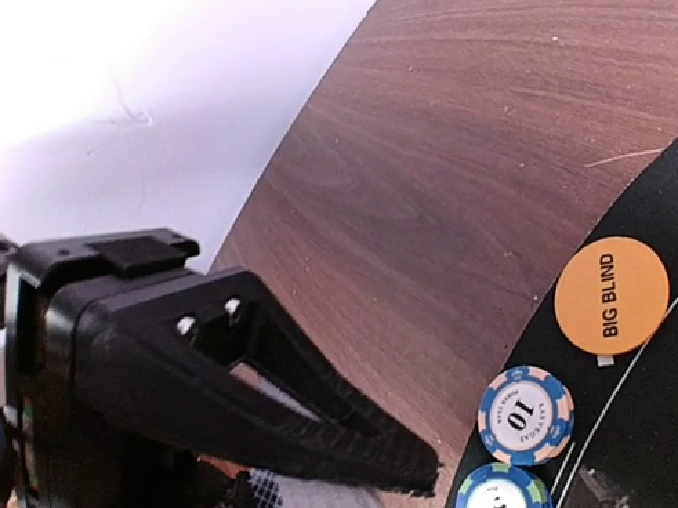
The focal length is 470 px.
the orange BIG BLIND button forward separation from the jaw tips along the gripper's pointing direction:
89mm
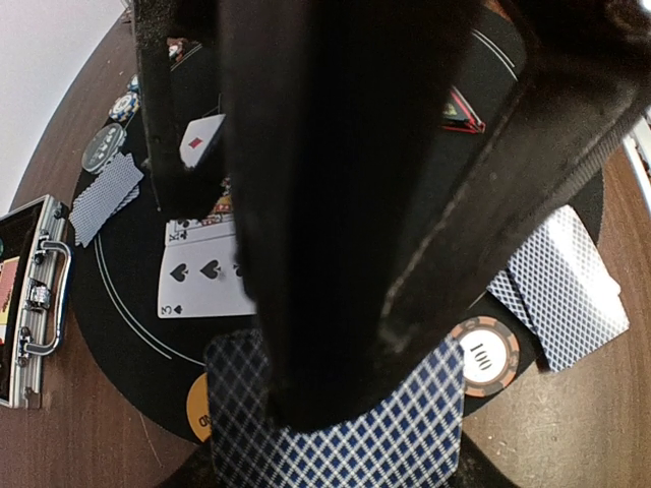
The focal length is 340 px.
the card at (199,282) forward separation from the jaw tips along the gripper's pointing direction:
122mm
